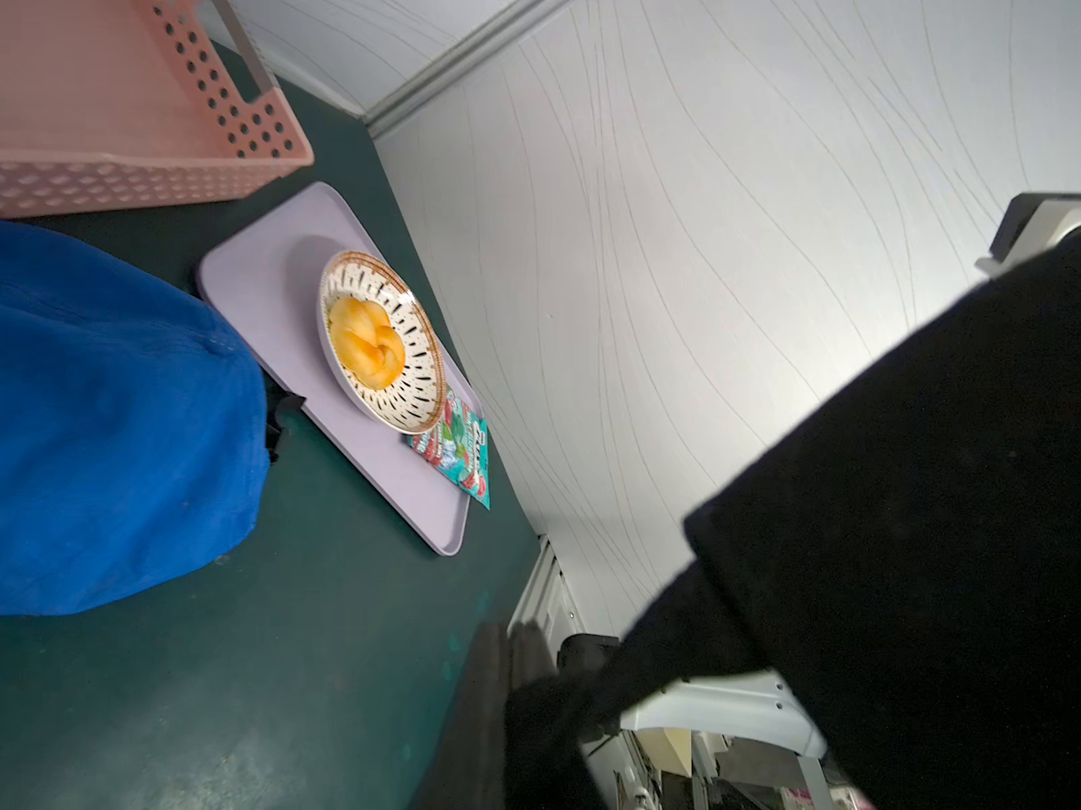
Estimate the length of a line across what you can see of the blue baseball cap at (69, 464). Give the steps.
Real size ≈ 17.5 cm
Edges: (69, 237), (69, 613)
Size in the image = 613 − 237 = 376 px
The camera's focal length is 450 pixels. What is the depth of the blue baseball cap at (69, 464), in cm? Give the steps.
Depth = focal length × real size ÷ size in the image = 450 × 17.5 ÷ 376 = 20.9 cm
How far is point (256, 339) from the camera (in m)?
0.38
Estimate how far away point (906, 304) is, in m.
0.60
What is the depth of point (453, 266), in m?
0.78
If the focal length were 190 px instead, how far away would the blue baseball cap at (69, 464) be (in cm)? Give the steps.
Depth = focal length × real size ÷ size in the image = 190 × 17.5 ÷ 376 = 8.8 cm
